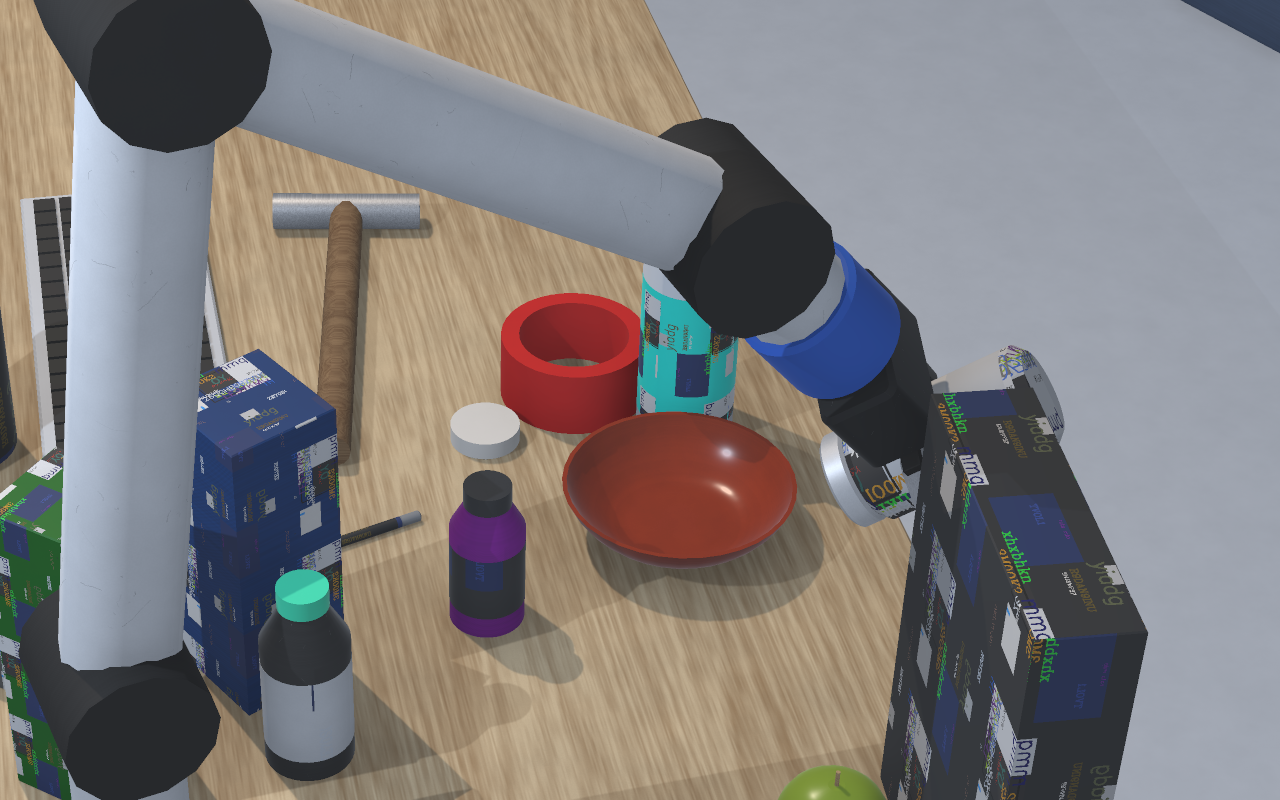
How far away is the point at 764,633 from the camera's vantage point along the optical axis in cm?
162.9

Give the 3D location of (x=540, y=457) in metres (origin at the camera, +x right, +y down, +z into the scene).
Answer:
(-0.067, 0.039, 1.763)

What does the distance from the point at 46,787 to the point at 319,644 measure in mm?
184

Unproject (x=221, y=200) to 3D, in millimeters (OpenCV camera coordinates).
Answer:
(-322, -153, 2004)

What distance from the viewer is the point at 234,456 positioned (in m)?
1.435

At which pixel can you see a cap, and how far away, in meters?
(485, 430), 1.763 meters

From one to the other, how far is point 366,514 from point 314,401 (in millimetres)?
242

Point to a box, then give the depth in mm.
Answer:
(1008, 619), 1249 mm

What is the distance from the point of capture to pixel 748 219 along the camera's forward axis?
4.165 ft

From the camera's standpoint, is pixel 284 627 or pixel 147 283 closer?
pixel 147 283

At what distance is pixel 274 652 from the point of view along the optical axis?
1.461 metres

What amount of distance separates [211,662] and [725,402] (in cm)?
40.6

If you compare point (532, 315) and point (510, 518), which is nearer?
point (510, 518)

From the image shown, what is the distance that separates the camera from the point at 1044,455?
1324mm

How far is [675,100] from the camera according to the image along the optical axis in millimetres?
2153

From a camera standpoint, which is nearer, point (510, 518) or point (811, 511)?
point (510, 518)

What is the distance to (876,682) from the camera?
5.239 feet

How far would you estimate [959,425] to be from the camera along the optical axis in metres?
1.341

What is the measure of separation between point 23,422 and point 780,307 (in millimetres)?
674
